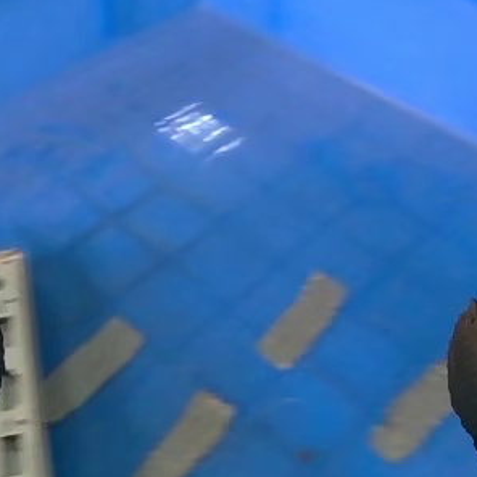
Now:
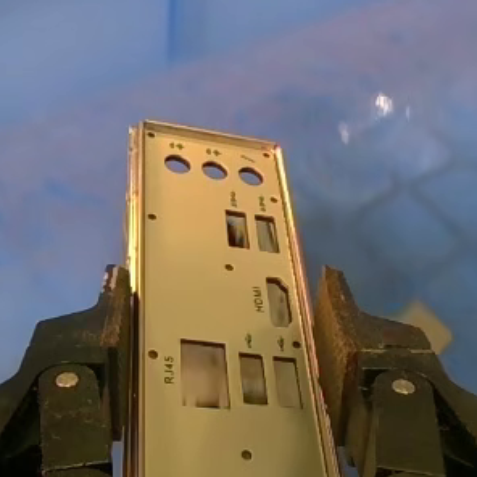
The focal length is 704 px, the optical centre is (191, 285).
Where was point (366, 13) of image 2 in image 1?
[89, 68]
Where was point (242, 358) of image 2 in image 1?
out of view
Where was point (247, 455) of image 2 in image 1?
out of view
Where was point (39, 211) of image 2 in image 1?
out of view
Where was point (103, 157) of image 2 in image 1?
out of view
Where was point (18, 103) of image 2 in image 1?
out of view
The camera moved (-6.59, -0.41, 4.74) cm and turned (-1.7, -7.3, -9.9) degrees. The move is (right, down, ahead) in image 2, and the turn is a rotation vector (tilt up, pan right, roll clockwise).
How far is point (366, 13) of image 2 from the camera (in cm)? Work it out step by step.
In image 1: (89, 68)
Lens distortion: small
With the camera's turn undone = (89, 68) rotated by (1.7, 7.3, 9.9) degrees = (219, 40)
Shift in x = 219 - 366 = -147 px
Pixels from centre = 219 - 191 = 28 px
Depth = (focal length * move right - pixels from centre * move ahead) / shift = (704 * (-6.59) - 28 * 4.74) / (-147) = (-4639.36 - 132.72) / (-147) = -4772.08 / (-147) = 32.5 cm
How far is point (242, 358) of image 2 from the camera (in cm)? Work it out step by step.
In image 1: out of view, so can't triangulate
Depth: about 15.4 cm
